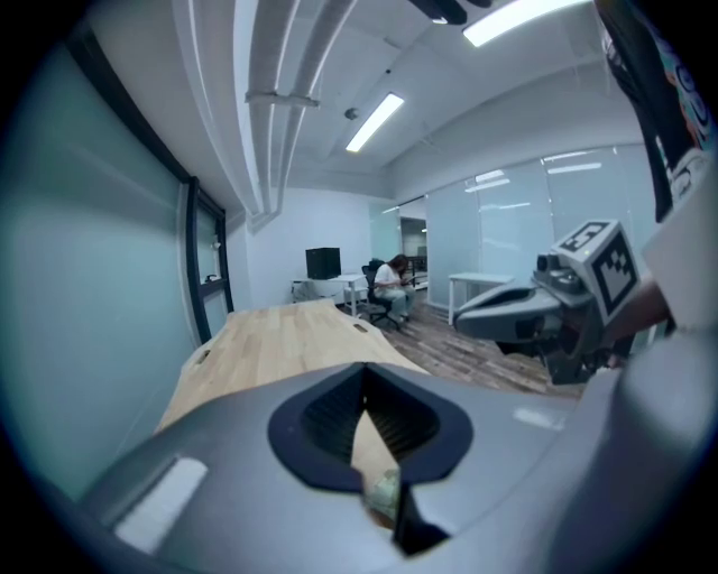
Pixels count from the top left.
For this image, determine the depth of the spot at [279, 274].
A. 6.37 m B. 3.08 m C. 13.19 m
-> B. 3.08 m
Tell me the distance from the viewpoint to the spot at [478, 185].
A. 2.39 m B. 1.23 m
-> A. 2.39 m
If I'm looking through this camera, how far away is the spot at [269, 149]?
A. 0.59 m B. 2.19 m C. 1.14 m
-> C. 1.14 m
